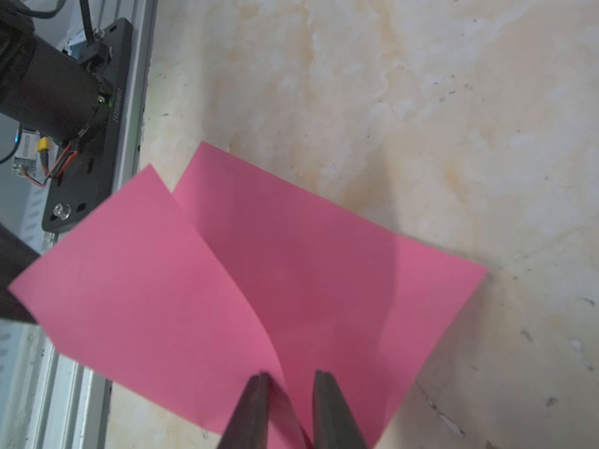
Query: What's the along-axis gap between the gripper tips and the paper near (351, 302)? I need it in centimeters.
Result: Roughly 4.1cm.
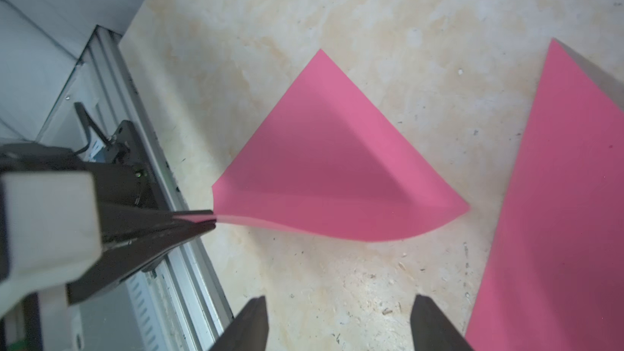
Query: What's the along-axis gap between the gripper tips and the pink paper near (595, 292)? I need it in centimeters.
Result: Roughly 3.9cm.
